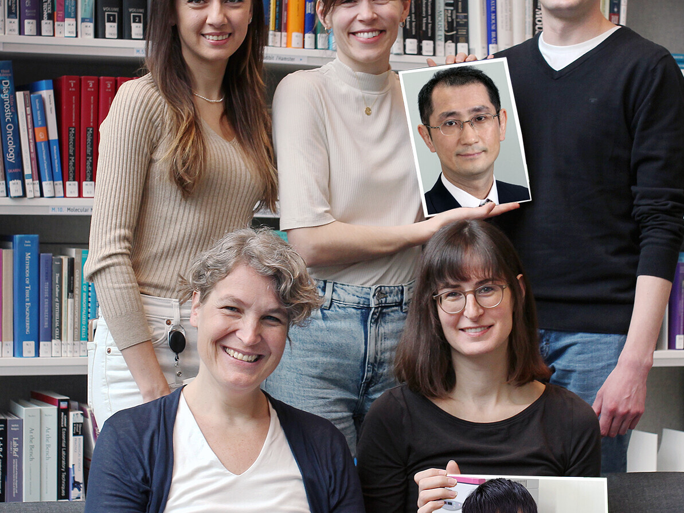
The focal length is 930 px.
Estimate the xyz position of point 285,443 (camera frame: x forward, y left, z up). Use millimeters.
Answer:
(1533, 92, -308)

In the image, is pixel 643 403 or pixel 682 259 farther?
pixel 682 259

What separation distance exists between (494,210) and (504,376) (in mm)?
330

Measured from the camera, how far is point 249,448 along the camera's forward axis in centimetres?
151

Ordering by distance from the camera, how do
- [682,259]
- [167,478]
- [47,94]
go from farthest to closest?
[682,259]
[47,94]
[167,478]

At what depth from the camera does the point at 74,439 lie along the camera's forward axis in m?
2.56

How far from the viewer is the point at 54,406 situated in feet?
8.37

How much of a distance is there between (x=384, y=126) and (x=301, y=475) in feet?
2.32

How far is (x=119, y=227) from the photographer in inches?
64.9

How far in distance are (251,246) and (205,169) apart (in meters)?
0.28

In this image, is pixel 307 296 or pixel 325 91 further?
pixel 325 91

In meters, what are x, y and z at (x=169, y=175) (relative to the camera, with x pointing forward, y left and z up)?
(1.69, 0.31, 0.15)

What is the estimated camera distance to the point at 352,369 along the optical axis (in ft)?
5.73

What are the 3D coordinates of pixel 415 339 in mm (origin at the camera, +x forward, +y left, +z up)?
(1643, -132, -148)

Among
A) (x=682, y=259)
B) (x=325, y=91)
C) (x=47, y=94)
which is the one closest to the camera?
(x=325, y=91)

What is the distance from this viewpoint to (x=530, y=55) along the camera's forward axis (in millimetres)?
1876

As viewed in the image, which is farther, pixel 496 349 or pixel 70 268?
pixel 70 268

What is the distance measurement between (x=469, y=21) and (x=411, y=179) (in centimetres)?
107

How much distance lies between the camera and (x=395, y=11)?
5.83 feet

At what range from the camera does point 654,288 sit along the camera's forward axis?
1.71 m

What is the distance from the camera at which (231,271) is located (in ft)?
4.88

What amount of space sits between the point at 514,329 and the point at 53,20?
157cm

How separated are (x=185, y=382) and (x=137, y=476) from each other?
32cm
